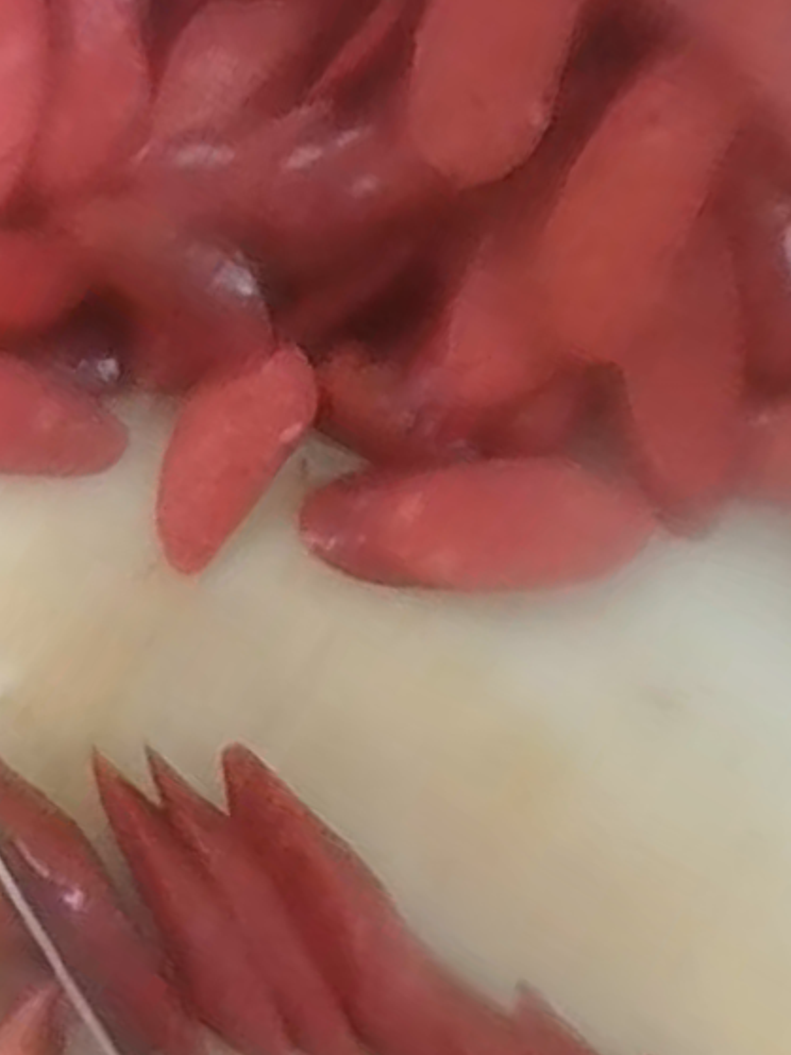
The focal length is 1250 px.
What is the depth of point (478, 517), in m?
0.361
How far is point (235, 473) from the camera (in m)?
0.376
